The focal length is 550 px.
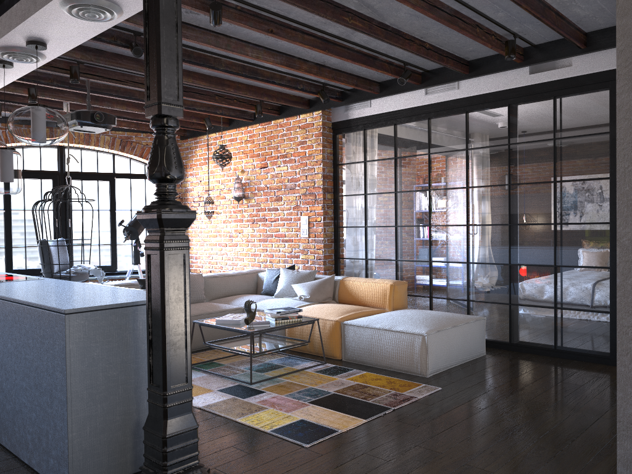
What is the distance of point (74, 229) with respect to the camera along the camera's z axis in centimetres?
4246

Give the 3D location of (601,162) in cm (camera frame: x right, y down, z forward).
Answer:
(239, -65, 459)

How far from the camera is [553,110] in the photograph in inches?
190

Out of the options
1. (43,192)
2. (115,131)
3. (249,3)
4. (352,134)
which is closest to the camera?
(249,3)

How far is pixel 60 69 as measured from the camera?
4.92 meters

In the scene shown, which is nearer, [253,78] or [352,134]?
[253,78]

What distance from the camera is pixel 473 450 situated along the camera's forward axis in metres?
2.88

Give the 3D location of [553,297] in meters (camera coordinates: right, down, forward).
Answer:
(2.13, 0.51, 4.89)

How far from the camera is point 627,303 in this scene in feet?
3.54

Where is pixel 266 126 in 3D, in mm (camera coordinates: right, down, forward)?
(-640, -1490, 7134)

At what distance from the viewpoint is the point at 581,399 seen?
370 centimetres

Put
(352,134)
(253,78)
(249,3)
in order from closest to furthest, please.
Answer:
(249,3)
(253,78)
(352,134)

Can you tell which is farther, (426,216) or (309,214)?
(309,214)

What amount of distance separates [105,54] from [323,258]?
3.18 metres

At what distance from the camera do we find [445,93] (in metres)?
5.53

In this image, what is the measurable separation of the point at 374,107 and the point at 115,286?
3.38m

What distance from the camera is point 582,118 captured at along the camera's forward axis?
4681 mm

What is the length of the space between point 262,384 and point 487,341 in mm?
2394

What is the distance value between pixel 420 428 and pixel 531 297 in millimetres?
2352

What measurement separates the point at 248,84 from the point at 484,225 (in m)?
2.85

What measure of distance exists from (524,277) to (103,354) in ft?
12.7

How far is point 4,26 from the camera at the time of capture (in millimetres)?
3423

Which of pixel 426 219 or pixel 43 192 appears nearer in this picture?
pixel 426 219
